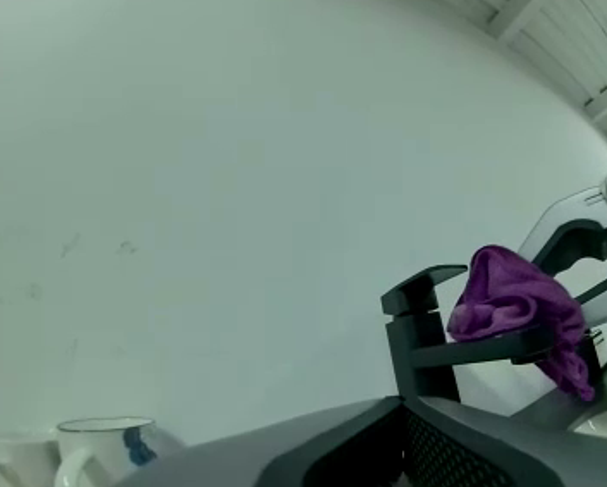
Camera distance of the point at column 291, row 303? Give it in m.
approx. 0.27m

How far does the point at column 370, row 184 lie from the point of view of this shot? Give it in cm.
approx. 36cm

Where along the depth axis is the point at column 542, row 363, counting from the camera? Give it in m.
approx. 0.10m

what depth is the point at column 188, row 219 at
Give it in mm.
approx. 293mm

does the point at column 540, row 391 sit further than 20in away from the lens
no

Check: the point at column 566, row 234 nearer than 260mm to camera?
yes

